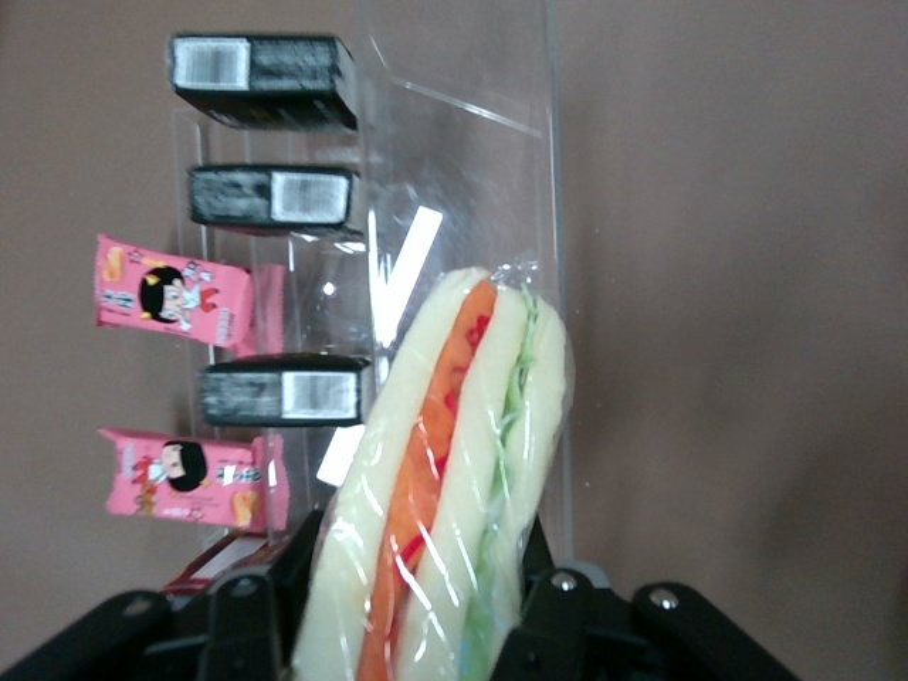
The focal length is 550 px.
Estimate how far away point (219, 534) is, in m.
0.402
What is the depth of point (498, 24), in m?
0.214
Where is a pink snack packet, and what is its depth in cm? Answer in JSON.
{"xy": [193, 481], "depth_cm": 32.7}
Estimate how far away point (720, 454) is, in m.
0.353
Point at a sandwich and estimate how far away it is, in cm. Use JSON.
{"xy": [414, 589], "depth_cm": 12.4}
